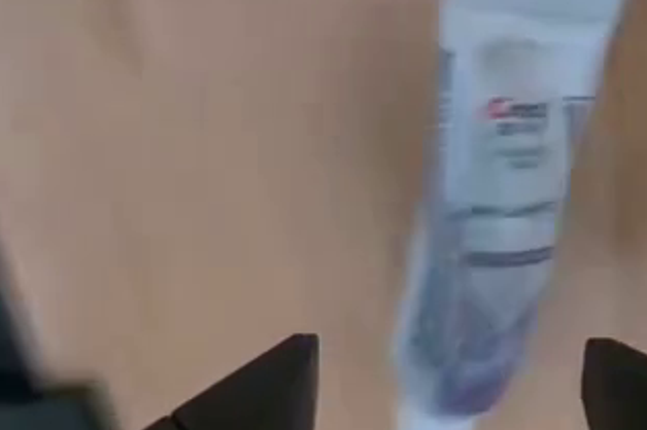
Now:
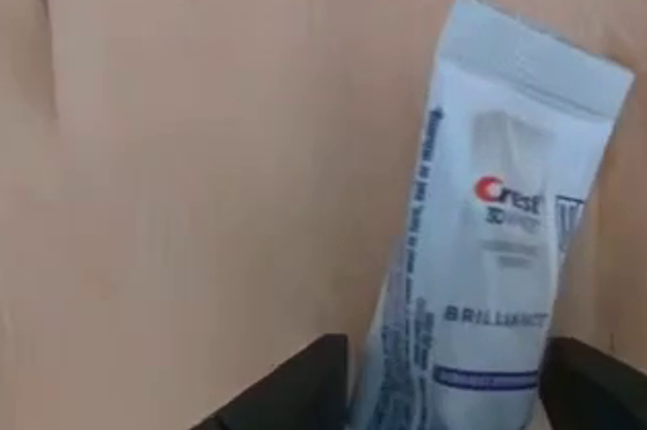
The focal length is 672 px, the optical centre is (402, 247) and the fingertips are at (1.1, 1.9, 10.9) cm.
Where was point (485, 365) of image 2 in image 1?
[505, 247]
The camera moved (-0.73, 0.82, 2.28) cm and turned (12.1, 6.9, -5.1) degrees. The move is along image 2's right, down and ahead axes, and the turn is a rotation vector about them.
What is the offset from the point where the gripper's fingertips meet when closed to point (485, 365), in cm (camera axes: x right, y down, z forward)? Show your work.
In image 1: (505, 247)
Lens distortion: small
Without the rotation = (505, 247) rotated by (-12.1, -6.9, 5.1) degrees = (418, 396)
Disparity in x = 418 - 485 = -67 px
Pixels from centre = 418 - 402 = 16 px
Depth = (focal length · move right - pixels from centre · move ahead) / disparity = (672 · (-0.73) - 16 · 2.28) / (-67) = (-490.56 - 36.48) / (-67) = -527.04 / (-67) = 7.9 cm
Right of the camera = (x - centre x) · depth / focal length = (485 - 402) · 7.9 / 672 = 1.0 cm
Down from the camera = (y - centre y) · depth / focal length = (365 - 247) · 7.9 / 672 = 1.4 cm
Offset = (right, down, depth) - fingertips = (1.0, 1.4, 7.9) - (1.1, 1.9, 10.9) = (-0.1, -0.5, -3.0) cm
Would closing now pinch that exact spot? maybe
